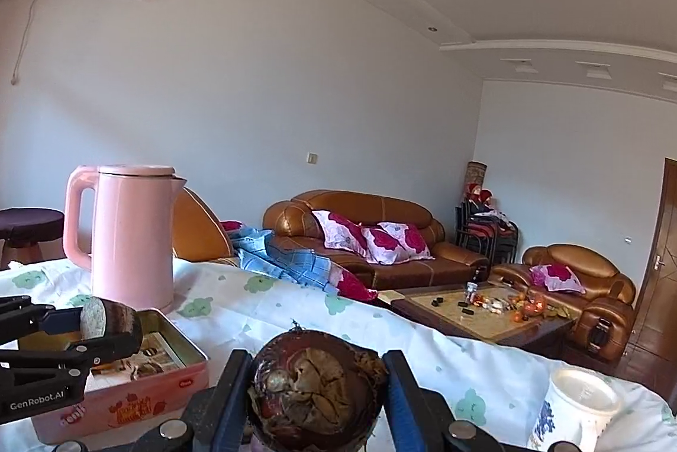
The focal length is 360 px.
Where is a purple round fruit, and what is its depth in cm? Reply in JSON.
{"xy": [318, 388], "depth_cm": 9.5}
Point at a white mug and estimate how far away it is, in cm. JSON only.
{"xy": [581, 404], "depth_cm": 26.6}
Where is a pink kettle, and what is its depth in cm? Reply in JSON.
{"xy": [131, 259], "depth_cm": 47.9}
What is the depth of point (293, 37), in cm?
264.9
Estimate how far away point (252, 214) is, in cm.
291.7
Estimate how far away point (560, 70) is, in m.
2.963
